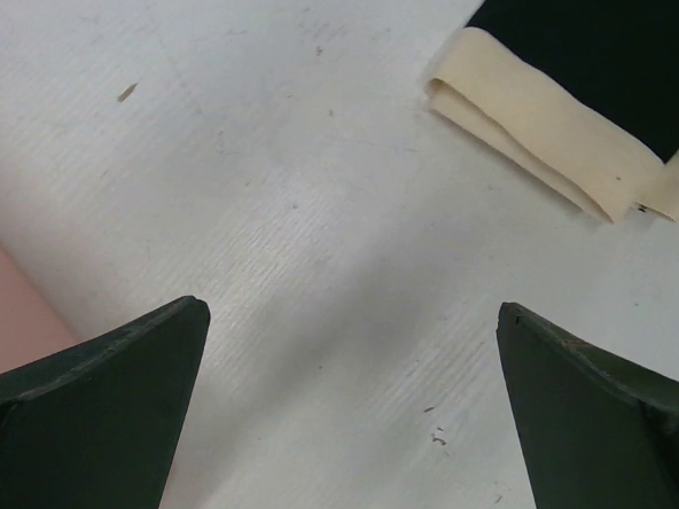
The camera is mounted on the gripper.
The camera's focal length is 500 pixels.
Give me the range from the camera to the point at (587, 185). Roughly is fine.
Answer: Depth: 0.26 metres.
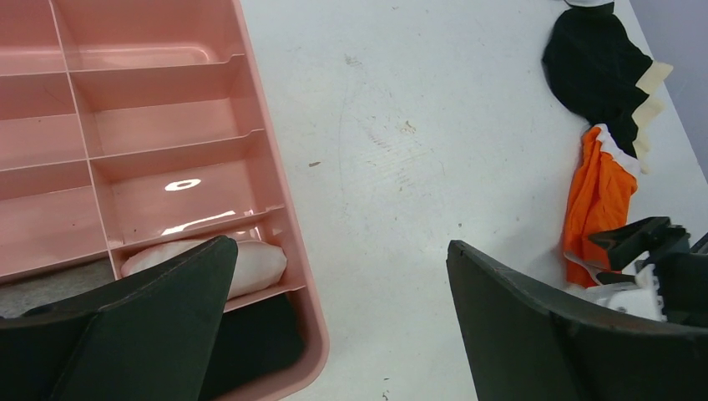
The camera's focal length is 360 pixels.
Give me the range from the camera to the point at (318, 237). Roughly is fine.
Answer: Depth: 0.35 metres.
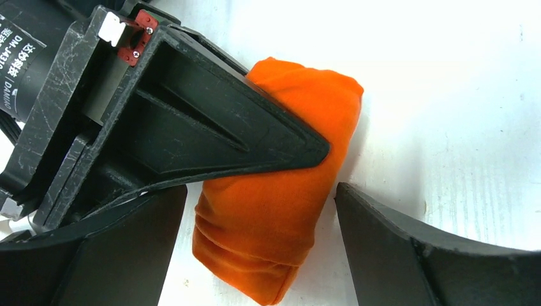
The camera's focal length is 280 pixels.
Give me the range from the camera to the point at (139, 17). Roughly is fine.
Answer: Depth: 0.10 metres.
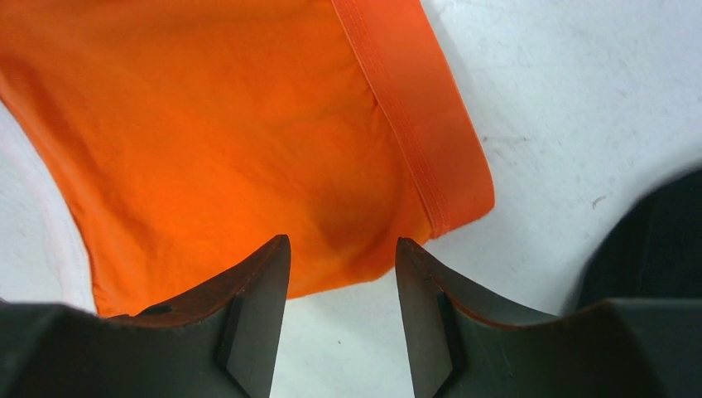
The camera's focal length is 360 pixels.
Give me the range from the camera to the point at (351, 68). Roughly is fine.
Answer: Depth: 0.15 metres.
